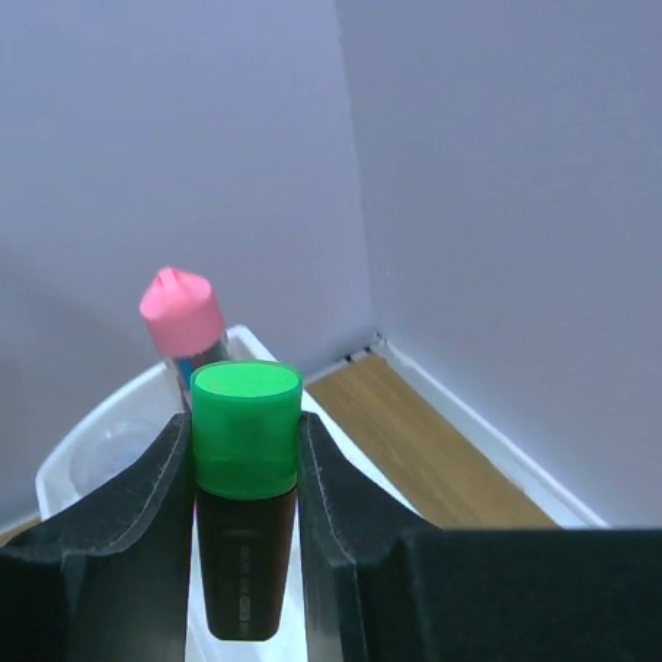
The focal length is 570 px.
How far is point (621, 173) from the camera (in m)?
0.35
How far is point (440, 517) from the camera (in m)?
0.55
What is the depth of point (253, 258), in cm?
64.9
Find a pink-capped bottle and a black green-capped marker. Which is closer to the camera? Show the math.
Pink-capped bottle: at (178, 306), depth ≈ 30.4 cm
Black green-capped marker: at (246, 400), depth ≈ 12.3 cm
Compare the depths: 12.3 < 30.4
Closer: black green-capped marker
